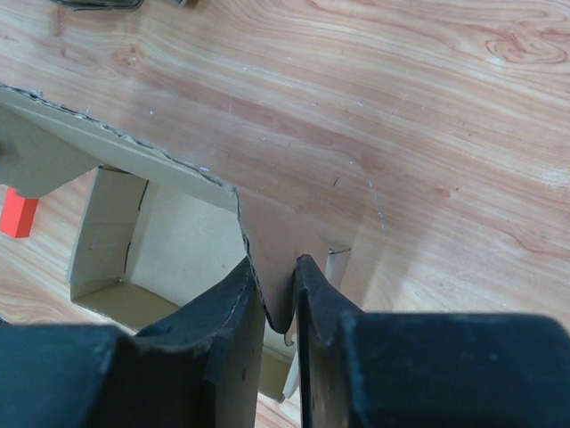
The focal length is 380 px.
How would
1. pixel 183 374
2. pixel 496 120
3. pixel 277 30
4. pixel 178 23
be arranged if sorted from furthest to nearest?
pixel 178 23, pixel 277 30, pixel 496 120, pixel 183 374

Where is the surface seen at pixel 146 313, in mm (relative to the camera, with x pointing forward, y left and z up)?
(289, 104, -74)

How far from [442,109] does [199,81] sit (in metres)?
0.184

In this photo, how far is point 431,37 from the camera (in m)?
0.248

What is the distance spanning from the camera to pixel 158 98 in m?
0.317

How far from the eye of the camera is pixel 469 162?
0.786ft

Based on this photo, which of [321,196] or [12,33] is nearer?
[321,196]

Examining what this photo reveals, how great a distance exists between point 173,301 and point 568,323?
0.273m

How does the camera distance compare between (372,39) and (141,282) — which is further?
(141,282)

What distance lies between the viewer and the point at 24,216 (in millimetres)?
352

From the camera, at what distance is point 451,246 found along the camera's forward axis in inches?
9.55

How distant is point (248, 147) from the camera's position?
11.40 inches

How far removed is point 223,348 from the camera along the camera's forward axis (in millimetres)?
64

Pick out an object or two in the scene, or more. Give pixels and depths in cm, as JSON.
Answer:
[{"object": "box", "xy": [175, 236], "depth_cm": 31.0}]

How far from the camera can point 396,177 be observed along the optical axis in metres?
0.254

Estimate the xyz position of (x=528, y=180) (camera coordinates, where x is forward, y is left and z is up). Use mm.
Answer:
(228, -150, 21)

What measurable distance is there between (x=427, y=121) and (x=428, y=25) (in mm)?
64

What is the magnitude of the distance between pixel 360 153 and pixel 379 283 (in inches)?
3.51
